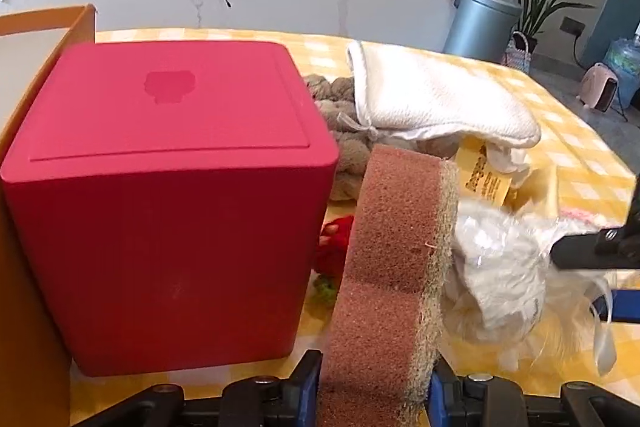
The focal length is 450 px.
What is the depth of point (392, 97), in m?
0.298
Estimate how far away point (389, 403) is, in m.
0.125
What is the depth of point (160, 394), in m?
0.089
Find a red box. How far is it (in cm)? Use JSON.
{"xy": [167, 176], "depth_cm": 12.5}
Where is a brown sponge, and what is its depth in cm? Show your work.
Position in the image: (386, 324)
Opposite edges: (335, 308), (440, 330)
Size in pixels = √((440 − 335)² + (330 − 308)²) = 107 px
Actual size ≈ 3.1 cm
Distance = focal length × actual size / size in pixels = 450 × 3.1 / 107 = 13.0 cm
